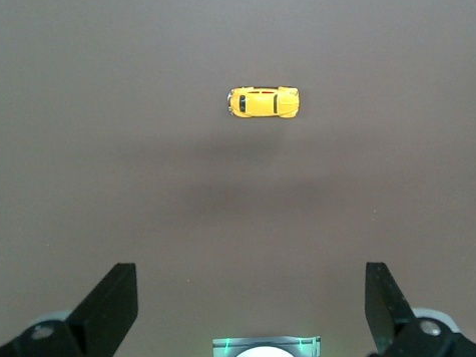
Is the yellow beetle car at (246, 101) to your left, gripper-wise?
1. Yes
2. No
1.
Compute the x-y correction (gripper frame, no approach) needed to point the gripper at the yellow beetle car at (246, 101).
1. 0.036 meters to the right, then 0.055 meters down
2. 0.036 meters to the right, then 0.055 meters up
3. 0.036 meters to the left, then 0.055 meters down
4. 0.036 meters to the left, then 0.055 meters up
4.
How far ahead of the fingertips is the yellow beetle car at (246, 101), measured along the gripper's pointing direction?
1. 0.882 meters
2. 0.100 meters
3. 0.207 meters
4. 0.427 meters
4.
